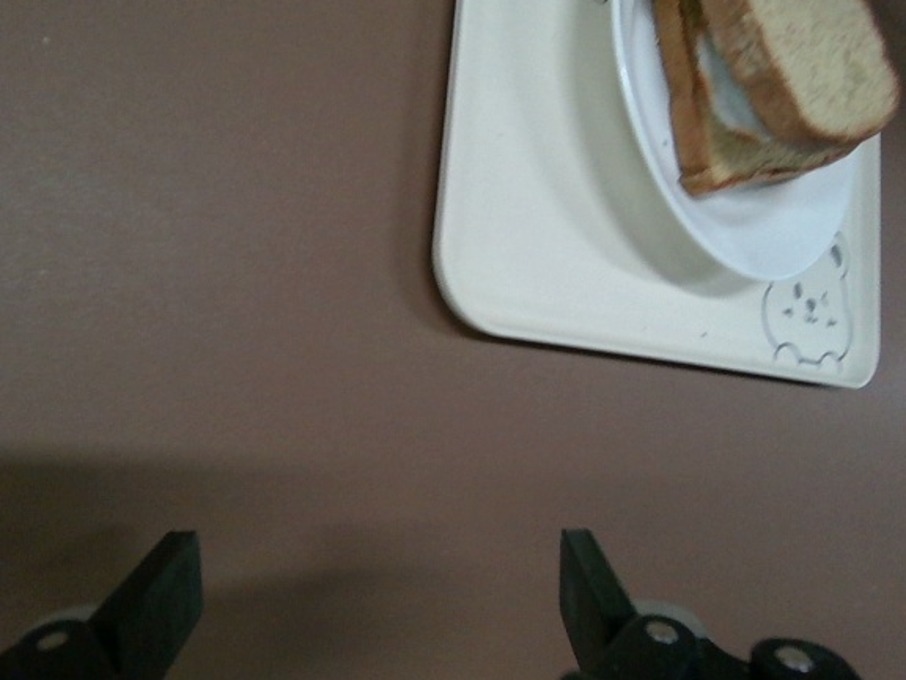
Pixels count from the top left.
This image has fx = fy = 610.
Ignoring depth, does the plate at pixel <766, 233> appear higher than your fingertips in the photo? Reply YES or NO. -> YES
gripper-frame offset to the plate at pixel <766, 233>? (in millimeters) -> right: 223 millimeters; up: 92 millimeters; forward: 217 millimeters
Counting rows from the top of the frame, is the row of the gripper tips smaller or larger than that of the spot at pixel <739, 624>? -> smaller
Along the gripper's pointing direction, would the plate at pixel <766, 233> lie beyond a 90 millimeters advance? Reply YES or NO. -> YES
